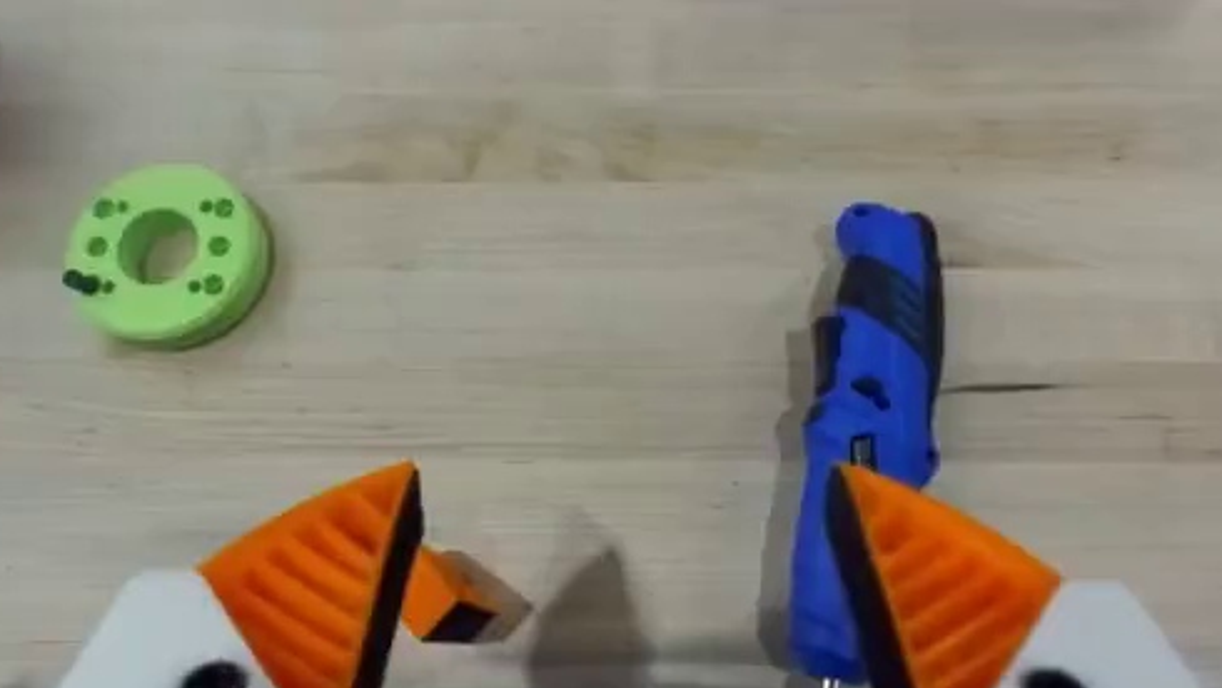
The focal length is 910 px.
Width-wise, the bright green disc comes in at 86 millimetres.
